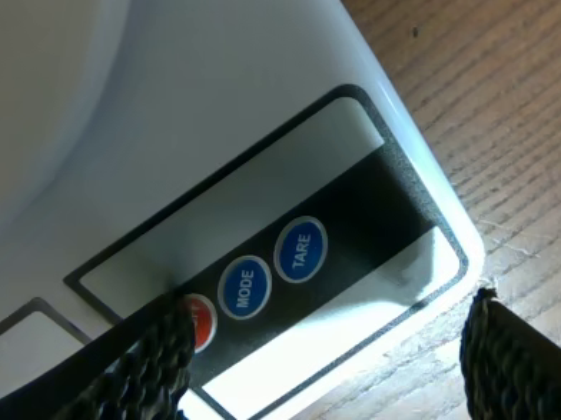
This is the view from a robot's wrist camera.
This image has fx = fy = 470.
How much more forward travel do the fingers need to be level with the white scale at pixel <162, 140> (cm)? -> 0.6
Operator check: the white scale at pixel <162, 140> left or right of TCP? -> left
